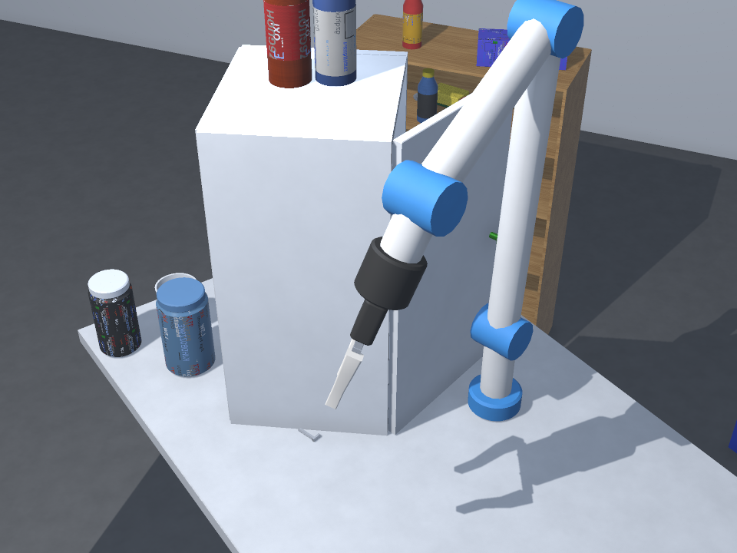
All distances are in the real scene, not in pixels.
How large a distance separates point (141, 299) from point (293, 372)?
1.782 metres

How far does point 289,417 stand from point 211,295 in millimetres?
379

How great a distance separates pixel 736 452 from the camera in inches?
100.91

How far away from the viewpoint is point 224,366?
1.445m

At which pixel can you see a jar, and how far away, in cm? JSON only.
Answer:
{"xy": [185, 326], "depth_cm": 153.4}

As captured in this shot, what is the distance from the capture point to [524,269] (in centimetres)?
137.6

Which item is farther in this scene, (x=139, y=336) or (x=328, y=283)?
(x=139, y=336)

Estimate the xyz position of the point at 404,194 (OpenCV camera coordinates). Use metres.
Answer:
(0.039, -0.088, 1.041)

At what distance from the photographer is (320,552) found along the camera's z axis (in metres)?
1.318

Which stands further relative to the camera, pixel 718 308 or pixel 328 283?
pixel 718 308

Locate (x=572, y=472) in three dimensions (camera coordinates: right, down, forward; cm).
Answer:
(30.1, 29.0, 143.3)

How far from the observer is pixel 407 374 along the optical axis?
1.445m

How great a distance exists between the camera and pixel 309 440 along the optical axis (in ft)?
4.877

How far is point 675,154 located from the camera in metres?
3.863

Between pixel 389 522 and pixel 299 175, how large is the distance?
50.3 cm

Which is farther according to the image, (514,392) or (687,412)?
(687,412)

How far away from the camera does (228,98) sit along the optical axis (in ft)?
4.234

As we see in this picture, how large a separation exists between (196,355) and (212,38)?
3240 millimetres
